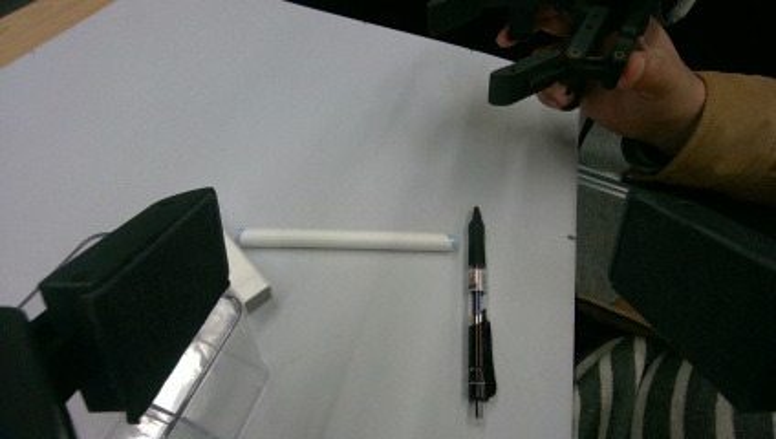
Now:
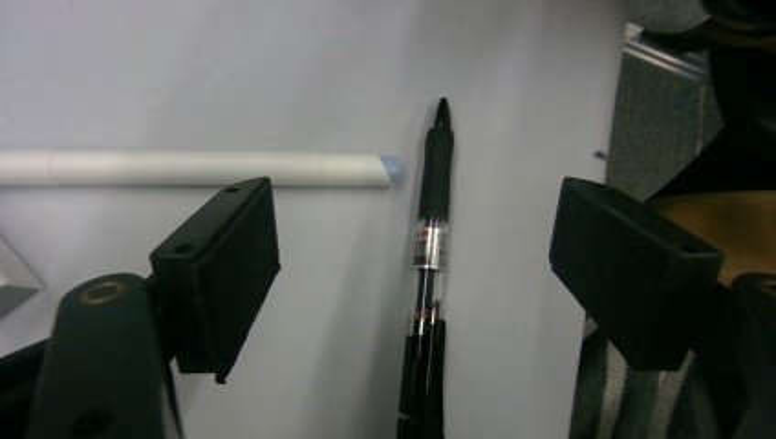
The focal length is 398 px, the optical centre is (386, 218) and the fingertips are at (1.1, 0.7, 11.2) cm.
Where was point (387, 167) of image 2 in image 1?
[450, 239]
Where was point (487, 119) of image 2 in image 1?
[502, 217]
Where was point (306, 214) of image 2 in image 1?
[407, 265]
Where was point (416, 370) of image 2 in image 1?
[476, 343]
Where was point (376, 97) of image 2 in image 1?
[438, 206]
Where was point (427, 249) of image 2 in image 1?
[476, 281]
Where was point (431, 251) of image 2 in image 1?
[478, 281]
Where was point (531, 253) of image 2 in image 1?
[536, 288]
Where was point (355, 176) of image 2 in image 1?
[434, 244]
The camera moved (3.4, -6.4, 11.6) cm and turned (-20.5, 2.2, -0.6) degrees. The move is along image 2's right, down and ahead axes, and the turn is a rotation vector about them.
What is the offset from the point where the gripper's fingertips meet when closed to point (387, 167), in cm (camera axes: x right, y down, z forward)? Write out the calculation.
Same point in image 1: (450, 239)
Lens distortion: small
Corrected for the turn = (450, 239) rotated by (20.5, -2.2, 0.6) degrees = (437, 94)
Disparity in y = 94 - 167 = -73 px
Pixels from centre = 94 - 218 = -124 px
Depth = (focal length * move down - pixels from centre * move ahead) / disparity = (398 * (-6.4) - (-124) * 11.6) / (-73) = (-2547.2 - (-1438.4)) / (-73) = -1108.8 / (-73) = 15.2 cm
Right of the camera = (x - centre x) * depth / focal length = (387 - 386) * 15.2 / 398 = 0.0 cm
Down from the camera = (y - centre y) * depth / focal length = (167 - 218) * 15.2 / 398 = -1.9 cm
From the fingertips = (right, down, depth) - fingertips = (0.0, -1.9, 15.2) - (1.1, 0.7, 11.2) = (-1.1, -2.6, 4.0) cm
Between the fingers? no
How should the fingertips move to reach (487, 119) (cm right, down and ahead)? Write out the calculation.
Same point in image 1: (502, 217)
Lens distortion: small
Corrected for the turn = (502, 217) rotated by (20.5, -2.2, 0.6) degrees = (493, 70)
Disparity in y = 70 - 119 = -49 px
Pixels from centre = 70 - 218 = -148 px
Depth = (focal length * move down - pixels from centre * move ahead) / disparity = (398 * (-6.4) - (-148) * 11.6) / (-49) = (-2547.2 - (-1716.8)) / (-49) = -830.4 / (-49) = 16.9 cm
Right of the camera = (x - centre x) * depth / focal length = (487 - 386) * 16.9 / 398 = 4.3 cm
Down from the camera = (y - centre y) * depth / focal length = (119 - 218) * 16.9 / 398 = -4.2 cm
From the fingertips = (right, down, depth) - fingertips = (4.3, -4.2, 16.9) - (1.1, 0.7, 11.2) = (3.2, -4.9, 5.7) cm
Between the fingers? no
